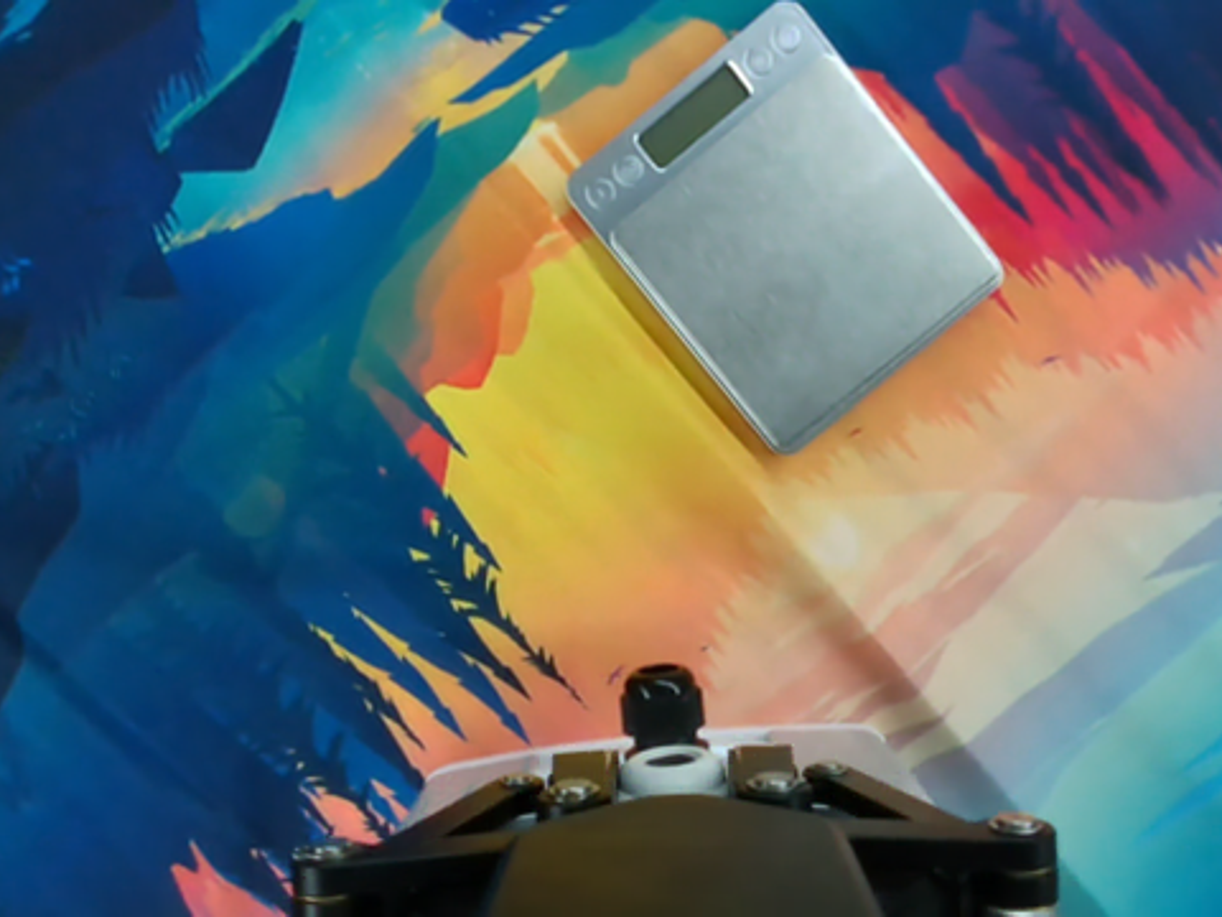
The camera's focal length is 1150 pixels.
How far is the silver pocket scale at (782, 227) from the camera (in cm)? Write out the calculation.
Physical size: about 12.9 cm
Opposite edges: (674, 90), (897, 368)
Apparent size = sqrt((897 - 674)^2 + (368 - 90)^2) = 356 px
Depth = focal length * physical size / apparent size = 1150 * 12.9 / 356 = 41.7 cm
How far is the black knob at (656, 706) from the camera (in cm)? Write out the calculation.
Physical size: about 2.4 cm
Opposite edges: (623, 710), (701, 701)
Apparent size = sqrt((701 - 623)^2 + (710 - 701)^2) = 79 px
Depth = focal length * physical size / apparent size = 1150 * 2.4 / 79 = 34.9 cm
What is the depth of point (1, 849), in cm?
43.4
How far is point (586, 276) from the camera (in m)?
0.424
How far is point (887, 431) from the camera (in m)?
0.438
